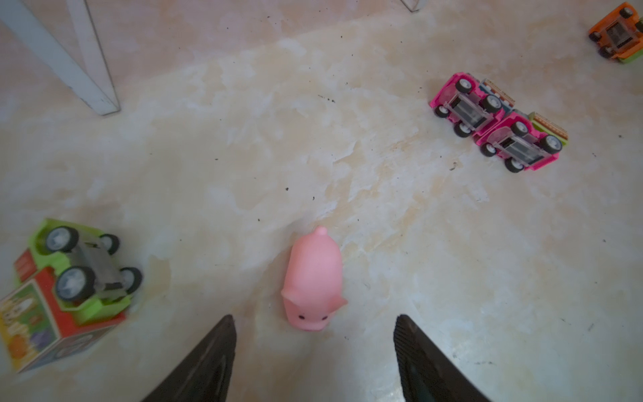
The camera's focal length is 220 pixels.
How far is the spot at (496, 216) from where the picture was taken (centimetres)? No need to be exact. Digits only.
16
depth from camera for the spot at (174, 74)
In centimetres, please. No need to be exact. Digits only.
17
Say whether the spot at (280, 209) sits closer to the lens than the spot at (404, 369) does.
No
